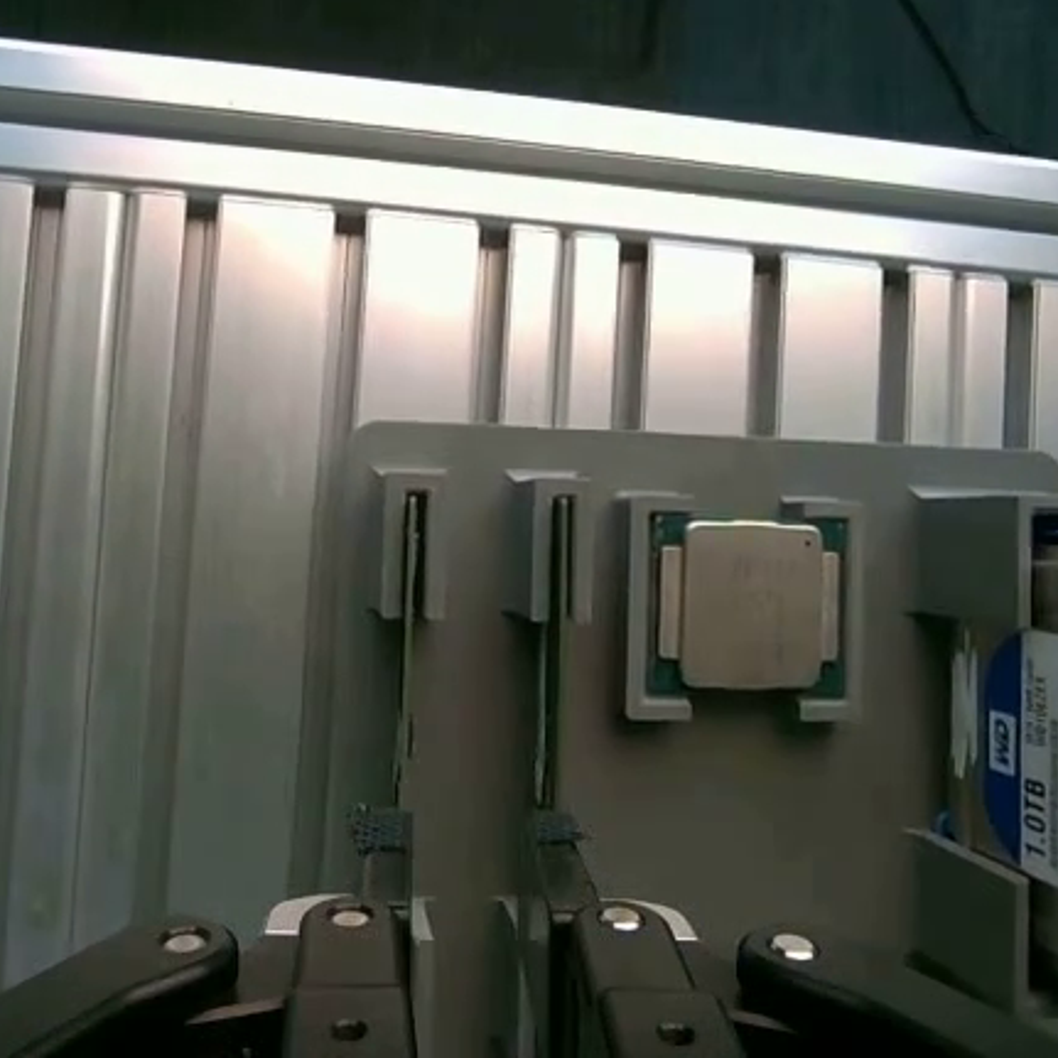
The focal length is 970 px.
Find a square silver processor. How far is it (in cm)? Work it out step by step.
Position in the image: (754, 573)
Opposite edges: (752, 524), (752, 688)
Apparent size = 688 − 524 = 164 px
Physical size ≈ 4.2 cm
Depth = focal length × physical size ÷ apparent size = 970 × 4.2 ÷ 164 = 24.8 cm
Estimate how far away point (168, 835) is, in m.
0.249
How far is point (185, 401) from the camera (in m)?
0.258
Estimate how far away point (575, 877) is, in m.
0.123
